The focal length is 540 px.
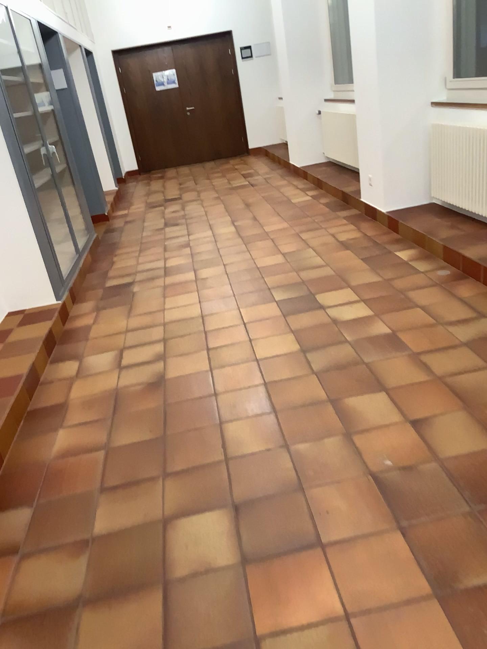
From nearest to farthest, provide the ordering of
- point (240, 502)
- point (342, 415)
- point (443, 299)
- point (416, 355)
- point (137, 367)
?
point (240, 502) < point (342, 415) < point (416, 355) < point (137, 367) < point (443, 299)

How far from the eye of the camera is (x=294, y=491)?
6.21 feet

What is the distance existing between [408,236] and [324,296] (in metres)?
1.22

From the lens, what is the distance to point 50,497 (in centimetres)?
209

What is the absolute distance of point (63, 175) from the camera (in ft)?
15.5

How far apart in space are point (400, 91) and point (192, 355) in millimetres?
2919

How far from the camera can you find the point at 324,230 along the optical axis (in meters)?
4.80

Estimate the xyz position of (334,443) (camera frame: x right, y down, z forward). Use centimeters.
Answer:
(36, 49, 210)

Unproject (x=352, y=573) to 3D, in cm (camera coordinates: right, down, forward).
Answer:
(32, 74, 156)

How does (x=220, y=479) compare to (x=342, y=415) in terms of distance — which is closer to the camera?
(x=220, y=479)

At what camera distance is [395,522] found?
1.71m

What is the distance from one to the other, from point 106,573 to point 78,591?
0.09 m

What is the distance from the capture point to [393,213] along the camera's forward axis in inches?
187

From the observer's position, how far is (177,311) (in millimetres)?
3621

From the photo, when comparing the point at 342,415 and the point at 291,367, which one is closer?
the point at 342,415

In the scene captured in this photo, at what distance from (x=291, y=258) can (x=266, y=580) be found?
296 cm

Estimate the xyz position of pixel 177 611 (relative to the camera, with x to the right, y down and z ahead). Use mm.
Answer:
(-185, 838, 1541)

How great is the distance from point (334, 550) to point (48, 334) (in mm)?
2438

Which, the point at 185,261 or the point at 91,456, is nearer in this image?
the point at 91,456

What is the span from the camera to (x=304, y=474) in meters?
1.97

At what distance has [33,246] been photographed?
12.3 feet

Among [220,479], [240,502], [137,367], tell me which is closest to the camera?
[240,502]

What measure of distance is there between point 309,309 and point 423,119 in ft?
7.28
